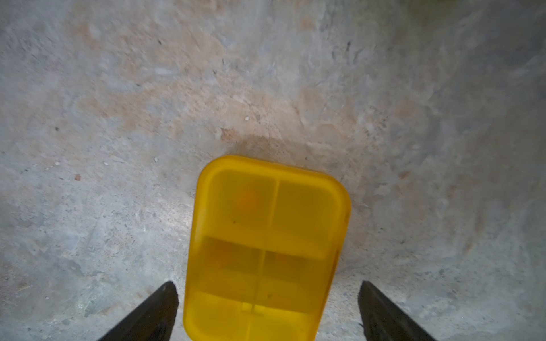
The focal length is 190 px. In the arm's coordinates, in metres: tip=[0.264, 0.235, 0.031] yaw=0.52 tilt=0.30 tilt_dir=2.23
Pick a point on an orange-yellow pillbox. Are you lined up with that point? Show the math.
Orange-yellow pillbox: pixel (266, 245)
Spot straight below the gripper: (265, 290)
Error right in the image ~ 0.000 m
Error up in the image ~ 0.022 m
Image right, in the arm's axes = (cos(yaw), sin(yaw)) = (cos(0.52), sin(0.52)) = (0.868, 0.497)
Image up, in the arm's axes = (-sin(yaw), cos(yaw)) = (-0.497, 0.868)
Move = error right * image right + error up * image up = 0.000 * (0.868, 0.497) + 0.022 * (-0.497, 0.868) = (-0.011, 0.019) m
New position = tip + move = (0.264, 0.235) + (-0.011, 0.019) = (0.253, 0.254) m
Distance to move = sqrt((-0.011)**2 + 0.019**2) = 0.022 m
Lined up (within 0.02 m)? 0.022 >= 0.02, so no
